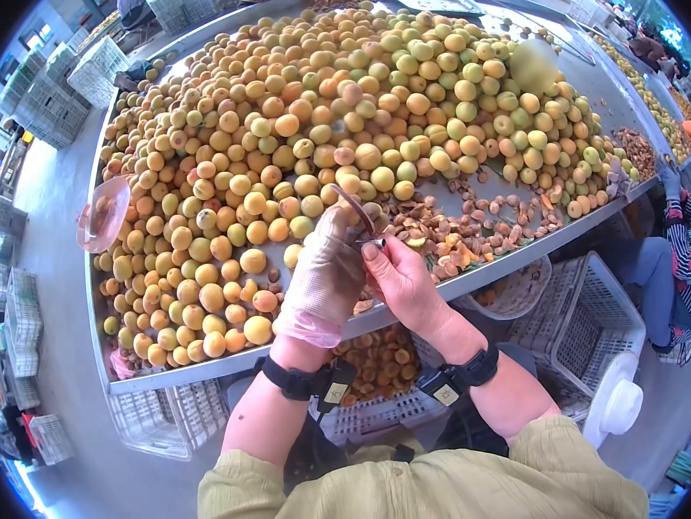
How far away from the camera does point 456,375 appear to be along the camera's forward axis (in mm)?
268

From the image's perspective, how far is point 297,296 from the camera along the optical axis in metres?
0.266

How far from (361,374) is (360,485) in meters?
0.533

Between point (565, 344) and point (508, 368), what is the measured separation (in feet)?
2.864

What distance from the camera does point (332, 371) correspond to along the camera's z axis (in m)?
0.285

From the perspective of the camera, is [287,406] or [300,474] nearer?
[287,406]

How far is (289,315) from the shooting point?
26.8 centimetres

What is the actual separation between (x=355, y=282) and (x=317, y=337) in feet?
0.254

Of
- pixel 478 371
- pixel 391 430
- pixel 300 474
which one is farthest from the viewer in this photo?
pixel 391 430

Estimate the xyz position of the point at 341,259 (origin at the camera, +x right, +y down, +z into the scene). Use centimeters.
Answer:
(-0.4, 0.0, 29.5)

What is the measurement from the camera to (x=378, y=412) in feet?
2.008

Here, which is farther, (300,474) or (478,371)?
(300,474)

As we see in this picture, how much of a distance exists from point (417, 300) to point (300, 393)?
0.511 ft

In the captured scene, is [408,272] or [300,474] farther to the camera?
[300,474]

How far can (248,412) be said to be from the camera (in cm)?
24.4

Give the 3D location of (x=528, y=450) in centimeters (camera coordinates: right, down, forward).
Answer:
(20.4, 21.5, 18.5)

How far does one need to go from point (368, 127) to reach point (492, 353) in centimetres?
41.8

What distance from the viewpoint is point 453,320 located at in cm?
26.6

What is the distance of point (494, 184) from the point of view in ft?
1.503

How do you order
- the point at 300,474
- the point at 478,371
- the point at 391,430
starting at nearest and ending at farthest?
the point at 478,371
the point at 300,474
the point at 391,430

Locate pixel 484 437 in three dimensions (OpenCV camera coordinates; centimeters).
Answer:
(20.8, 27.0, 29.4)

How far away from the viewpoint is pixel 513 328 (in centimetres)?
76.0

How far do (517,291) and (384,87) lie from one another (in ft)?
2.074
